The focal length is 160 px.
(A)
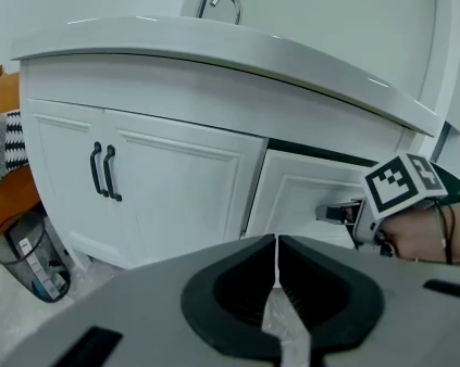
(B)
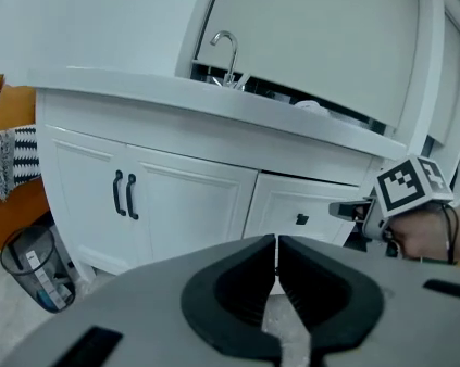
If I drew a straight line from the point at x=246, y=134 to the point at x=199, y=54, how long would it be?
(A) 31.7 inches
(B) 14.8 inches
(A) 31.7 inches
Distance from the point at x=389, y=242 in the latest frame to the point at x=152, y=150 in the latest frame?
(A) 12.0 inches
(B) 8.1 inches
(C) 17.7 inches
(C) 17.7 inches
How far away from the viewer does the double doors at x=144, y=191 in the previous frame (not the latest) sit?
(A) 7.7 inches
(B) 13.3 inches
(B) 13.3 inches
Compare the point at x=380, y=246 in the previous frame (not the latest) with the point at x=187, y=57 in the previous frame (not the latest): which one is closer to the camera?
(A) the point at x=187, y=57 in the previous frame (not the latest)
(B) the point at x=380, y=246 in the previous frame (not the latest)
(B) the point at x=380, y=246 in the previous frame (not the latest)
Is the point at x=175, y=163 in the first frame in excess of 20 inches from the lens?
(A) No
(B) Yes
(A) No
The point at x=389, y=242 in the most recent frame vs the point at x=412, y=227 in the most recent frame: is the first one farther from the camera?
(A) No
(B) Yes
(B) Yes
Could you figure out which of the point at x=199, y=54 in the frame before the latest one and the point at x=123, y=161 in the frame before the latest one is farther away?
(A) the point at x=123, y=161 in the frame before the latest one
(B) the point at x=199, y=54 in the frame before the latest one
(A) the point at x=123, y=161 in the frame before the latest one
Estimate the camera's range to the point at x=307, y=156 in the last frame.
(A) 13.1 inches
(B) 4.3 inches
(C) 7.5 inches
(A) 13.1 inches
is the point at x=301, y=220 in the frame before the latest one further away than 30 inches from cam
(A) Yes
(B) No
(B) No
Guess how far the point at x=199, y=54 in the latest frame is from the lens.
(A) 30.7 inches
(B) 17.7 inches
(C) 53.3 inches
(A) 30.7 inches
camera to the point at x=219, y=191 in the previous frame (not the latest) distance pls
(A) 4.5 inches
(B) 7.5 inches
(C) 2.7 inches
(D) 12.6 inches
(D) 12.6 inches
